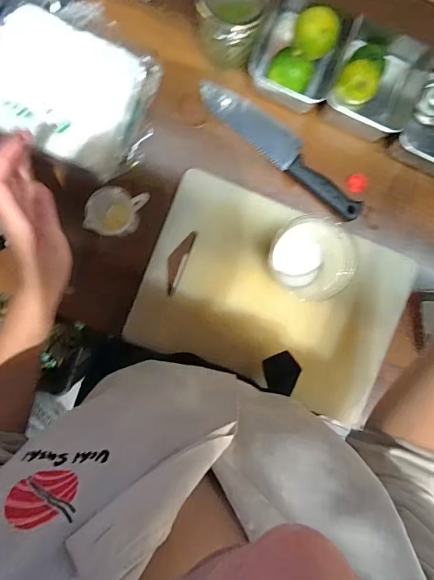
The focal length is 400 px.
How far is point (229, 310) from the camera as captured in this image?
55.0cm

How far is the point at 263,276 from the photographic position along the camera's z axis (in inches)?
21.61

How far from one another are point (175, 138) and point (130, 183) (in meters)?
0.087

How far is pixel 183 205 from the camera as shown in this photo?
21.28 inches

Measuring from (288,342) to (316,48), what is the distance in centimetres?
38.6

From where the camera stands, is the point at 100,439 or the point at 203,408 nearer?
the point at 100,439

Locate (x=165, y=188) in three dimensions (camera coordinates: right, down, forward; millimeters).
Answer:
(-70, -139, 547)

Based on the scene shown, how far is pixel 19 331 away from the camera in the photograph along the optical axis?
38.9 cm

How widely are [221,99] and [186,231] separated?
0.244 meters

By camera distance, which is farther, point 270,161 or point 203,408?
point 270,161

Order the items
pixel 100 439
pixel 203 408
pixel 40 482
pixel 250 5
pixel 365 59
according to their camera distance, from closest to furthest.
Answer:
pixel 40 482 < pixel 100 439 < pixel 203 408 < pixel 250 5 < pixel 365 59

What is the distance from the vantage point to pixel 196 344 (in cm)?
54.7

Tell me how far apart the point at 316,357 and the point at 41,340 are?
1.158 ft

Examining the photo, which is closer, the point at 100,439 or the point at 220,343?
the point at 100,439

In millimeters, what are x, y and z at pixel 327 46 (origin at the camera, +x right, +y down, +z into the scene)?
(144, -317, 519)

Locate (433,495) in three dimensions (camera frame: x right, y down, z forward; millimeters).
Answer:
(191, 181, 351)

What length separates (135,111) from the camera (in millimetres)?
517

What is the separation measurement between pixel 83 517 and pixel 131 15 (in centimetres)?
60.6

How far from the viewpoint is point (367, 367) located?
1.832ft

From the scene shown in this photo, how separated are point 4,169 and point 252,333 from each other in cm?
35.1

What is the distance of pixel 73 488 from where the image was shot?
0.231 meters

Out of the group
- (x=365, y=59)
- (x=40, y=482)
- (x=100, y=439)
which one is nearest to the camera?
(x=40, y=482)

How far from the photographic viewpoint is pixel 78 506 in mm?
221
